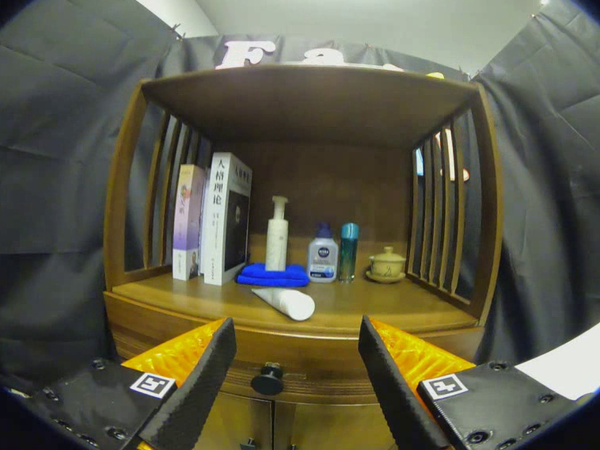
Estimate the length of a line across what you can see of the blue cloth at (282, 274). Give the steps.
True size ≈ 12.8 cm
Edges: (239, 273), (307, 276)
Apparent size = √((307 − 239)² + (276 − 273)²) = 68 px
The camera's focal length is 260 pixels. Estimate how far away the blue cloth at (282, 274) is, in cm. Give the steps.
Distance from the camera = focal length × true size ÷ apparent size = 260 × 12.8 ÷ 68 = 48.9 cm
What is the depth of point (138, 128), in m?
0.34
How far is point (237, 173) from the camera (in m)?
0.49
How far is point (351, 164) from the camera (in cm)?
62.5
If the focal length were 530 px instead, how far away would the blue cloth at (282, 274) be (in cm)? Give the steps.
Distance from the camera = focal length × true size ÷ apparent size = 530 × 12.8 ÷ 68 = 99.8 cm
